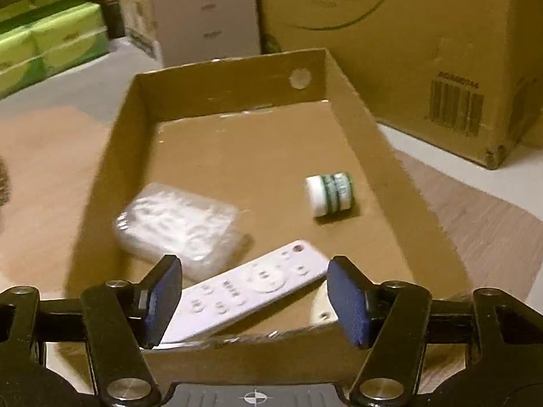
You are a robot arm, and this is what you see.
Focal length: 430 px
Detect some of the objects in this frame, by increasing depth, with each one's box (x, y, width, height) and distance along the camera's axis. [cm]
white power strip: [310, 281, 27, 44]; 24.0 cm
white power strip: [162, 241, 167, 103]; 25.5 cm
clear plastic container: [115, 183, 127, 98]; 29.6 cm
large brown cardboard box: [66, 50, 404, 283]; 44.4 cm

